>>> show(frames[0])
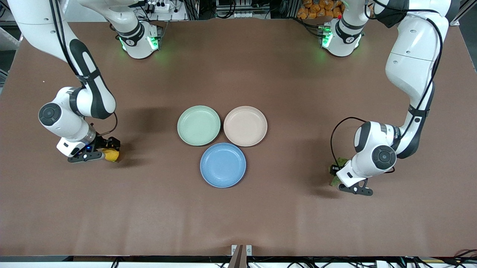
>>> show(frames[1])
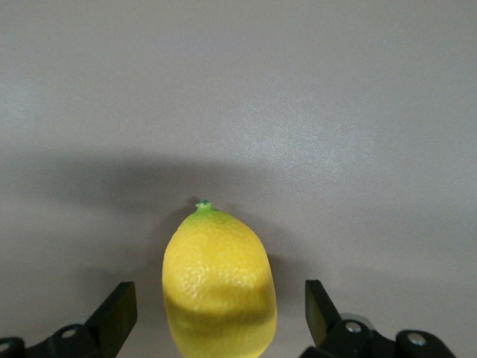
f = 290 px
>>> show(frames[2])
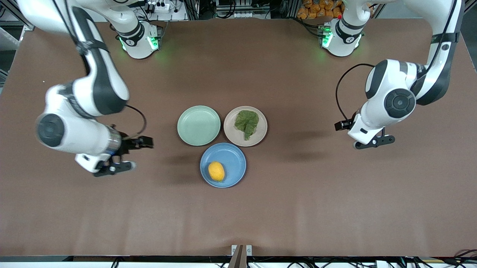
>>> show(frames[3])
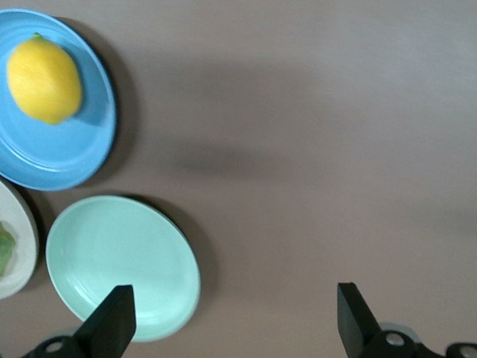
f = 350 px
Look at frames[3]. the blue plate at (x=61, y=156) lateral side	left
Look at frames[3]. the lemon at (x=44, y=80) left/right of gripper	left
